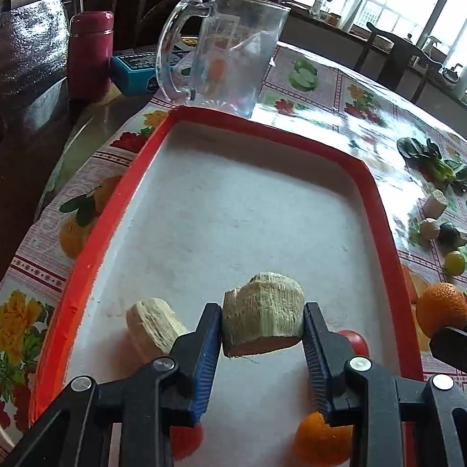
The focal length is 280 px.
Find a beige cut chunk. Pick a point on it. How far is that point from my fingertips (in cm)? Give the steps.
Where the fingertips would meet: at (260, 311), depth ≈ 13.1 cm
Beige cut chunk: at (263, 312), depth ≈ 10.2 cm
Ahead = object depth − fingertip depth = 10.2 − 13.1 = -2.9 cm
Right of the fingertips ≈ 0.1 cm
Down from the fingertips ≈ -0.7 cm
Distance = √(ahead² + right² + down²) = √((-2.9)² + 0.1² + (-0.7)²) = 3.0 cm
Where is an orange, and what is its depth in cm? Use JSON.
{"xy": [440, 306], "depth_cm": 12.4}
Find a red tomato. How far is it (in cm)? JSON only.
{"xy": [187, 440], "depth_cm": 9.5}
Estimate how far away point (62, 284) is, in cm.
14.1
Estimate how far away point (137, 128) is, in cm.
25.4
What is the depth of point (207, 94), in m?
0.255
